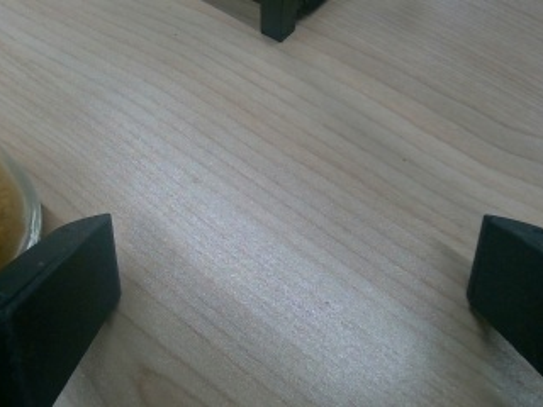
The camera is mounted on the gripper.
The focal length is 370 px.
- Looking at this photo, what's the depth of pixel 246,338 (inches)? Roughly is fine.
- 4 in
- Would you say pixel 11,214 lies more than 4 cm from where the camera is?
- yes
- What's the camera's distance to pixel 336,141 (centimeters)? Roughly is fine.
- 12 cm
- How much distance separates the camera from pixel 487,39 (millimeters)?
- 146 mm
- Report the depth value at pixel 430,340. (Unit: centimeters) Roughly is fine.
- 9 cm
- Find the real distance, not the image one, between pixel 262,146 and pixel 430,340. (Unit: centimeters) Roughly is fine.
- 7 cm
